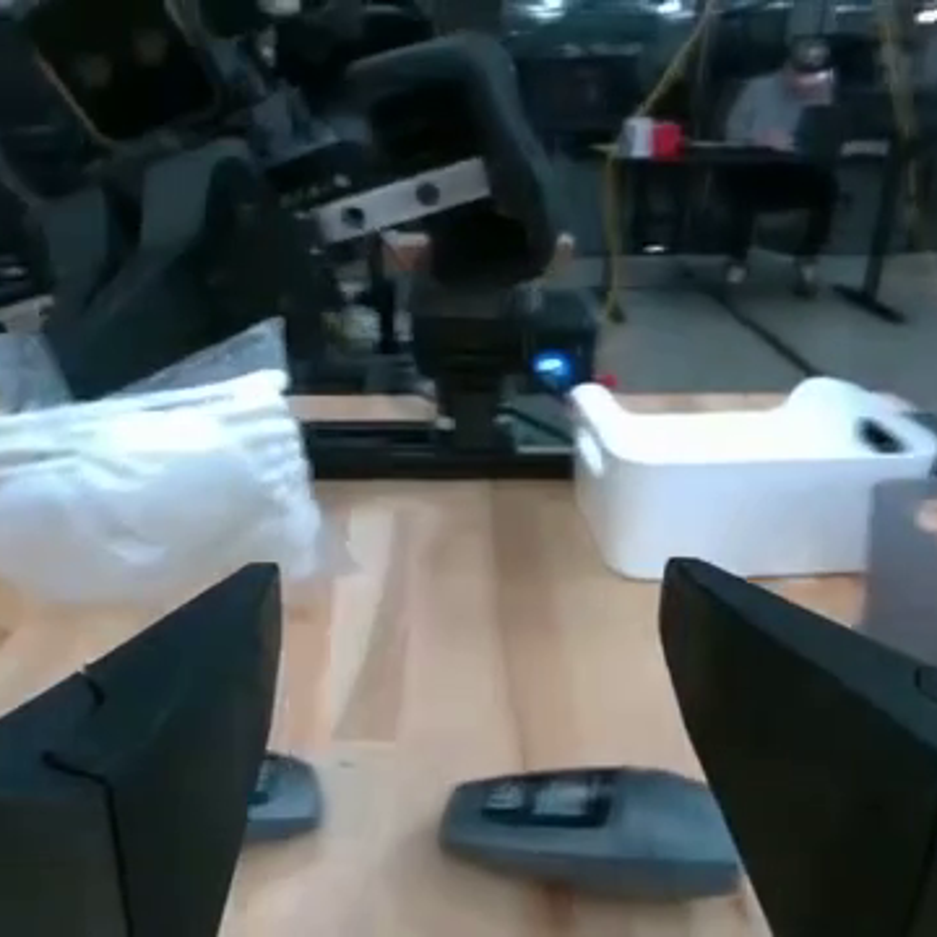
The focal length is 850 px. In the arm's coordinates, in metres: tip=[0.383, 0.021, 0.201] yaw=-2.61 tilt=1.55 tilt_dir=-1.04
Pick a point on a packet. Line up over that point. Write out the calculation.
Packet: at (115, 482)
Going straight down, the gripper lands: below the image
Error right in the image ≈ -0.067 m
Error up in the image ≈ 0.053 m
Image right, in the arm's axes = (cos(yaw), sin(yaw)) = (cos(-2.61), sin(-2.61)) = (-0.862, -0.507)
Image up, in the arm's axes = (-sin(yaw), cos(yaw)) = (0.507, -0.862)
Move = error right · image right + error up · image up = -0.067 · (-0.862, -0.507) + 0.053 · (0.507, -0.862) = (0.085, -0.012) m
New position = tip + move = (0.383, 0.021) + (0.085, -0.012) = (0.468, 0.009) m
Distance to move = √(0.085² + (-0.012)²) = 0.086 m
Lined up before the move (within 0.02 m)? 0.086 ≥ 0.02, so no
